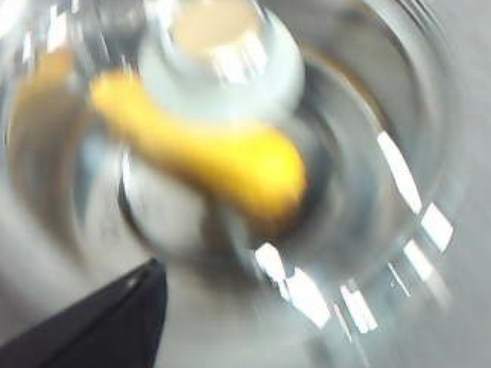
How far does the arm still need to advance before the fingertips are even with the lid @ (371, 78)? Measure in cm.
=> 29.4
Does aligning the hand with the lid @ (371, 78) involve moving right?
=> Yes.
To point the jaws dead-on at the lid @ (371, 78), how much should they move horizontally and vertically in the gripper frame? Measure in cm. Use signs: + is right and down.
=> 1.3, 4.1
